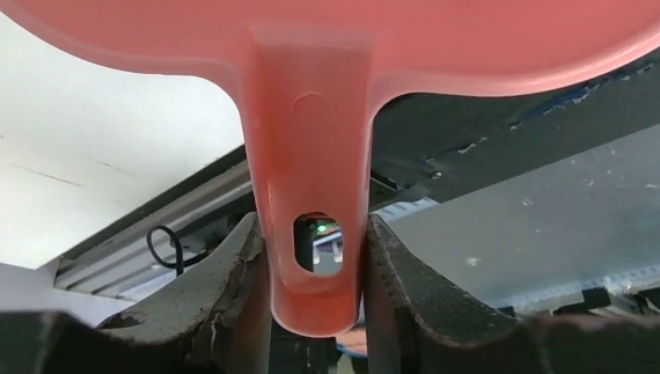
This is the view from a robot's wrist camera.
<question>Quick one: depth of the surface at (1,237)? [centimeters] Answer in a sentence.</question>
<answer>The surface at (1,237) lies at roughly 42.3 cm from the camera.</answer>
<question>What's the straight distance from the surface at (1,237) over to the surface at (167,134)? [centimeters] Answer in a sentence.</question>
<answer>The real-world distance between the surface at (1,237) and the surface at (167,134) is approximately 23.9 cm.</answer>
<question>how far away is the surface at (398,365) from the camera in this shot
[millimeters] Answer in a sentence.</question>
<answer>The distance between the lens and the surface at (398,365) is 66 mm.</answer>
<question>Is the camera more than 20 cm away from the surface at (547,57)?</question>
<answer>No</answer>
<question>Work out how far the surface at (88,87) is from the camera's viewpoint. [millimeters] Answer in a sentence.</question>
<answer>From where the picture was taken, the surface at (88,87) is about 247 mm away.</answer>
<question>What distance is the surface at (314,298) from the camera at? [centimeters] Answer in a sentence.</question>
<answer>The z-distance from the camera to the surface at (314,298) is 12.9 cm.</answer>
